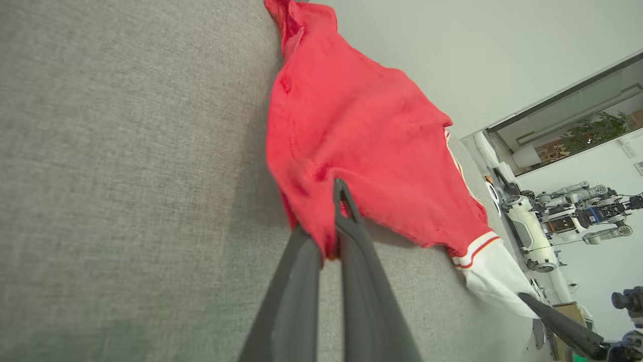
Which sits closer to the camera, the spot at (227, 85) or the spot at (408, 305), in this frame?
[1] the spot at (227, 85)
[2] the spot at (408, 305)
1
how far away is the spot at (550, 184) from the camera in this shot
[1] 0.838 metres
[2] 1.614 metres
[3] 3.108 metres
3
which is nearer, the spot at (103, 294) or the spot at (169, 140)
[1] the spot at (169, 140)
[2] the spot at (103, 294)
2
Find the depth of the spot at (276, 235).
[1] 0.272 metres
[2] 0.517 metres
[3] 0.143 metres
3
Would you say the spot at (111, 110) sits under 0.053 metres away from the camera?
[1] No
[2] Yes
1
